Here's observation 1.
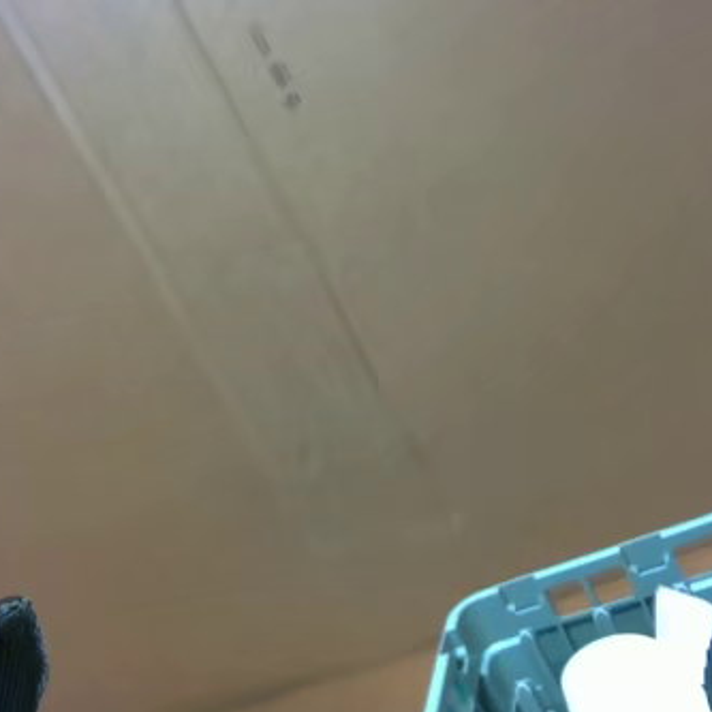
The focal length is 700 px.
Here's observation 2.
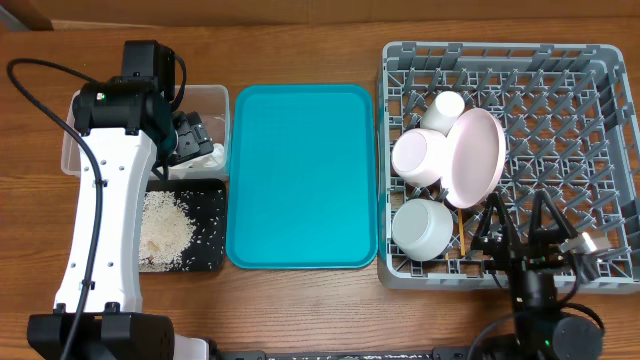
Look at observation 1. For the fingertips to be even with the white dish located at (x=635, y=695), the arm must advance 16.5 centimeters.
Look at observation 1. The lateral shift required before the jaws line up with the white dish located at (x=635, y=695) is 12.4 centimeters to the right.
